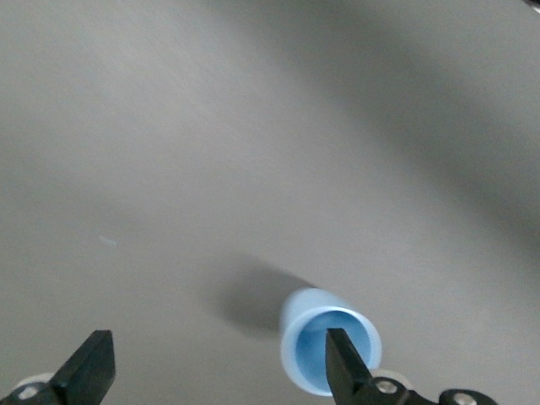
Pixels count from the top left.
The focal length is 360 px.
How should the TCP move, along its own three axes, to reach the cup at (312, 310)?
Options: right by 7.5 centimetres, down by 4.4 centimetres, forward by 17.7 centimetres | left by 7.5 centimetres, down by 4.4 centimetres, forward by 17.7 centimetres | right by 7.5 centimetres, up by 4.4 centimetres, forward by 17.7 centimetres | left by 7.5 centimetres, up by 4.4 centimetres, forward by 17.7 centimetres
right by 7.5 centimetres, down by 4.4 centimetres, forward by 17.7 centimetres
